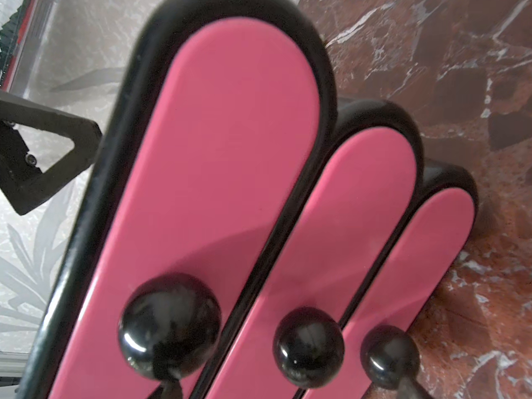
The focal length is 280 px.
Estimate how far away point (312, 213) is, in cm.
10.9
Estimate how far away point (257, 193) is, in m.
0.097
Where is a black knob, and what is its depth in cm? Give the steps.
Location: (308, 342)
Edges: (283, 373), (334, 321)
Size in pixels = √((334 - 283)² + (373 - 321)²) = 73 px
True size ≈ 2.8 cm
Distance = focal length · true size / size in pixels = 280 · 2.8 / 73 = 10.7 cm
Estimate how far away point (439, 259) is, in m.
0.158
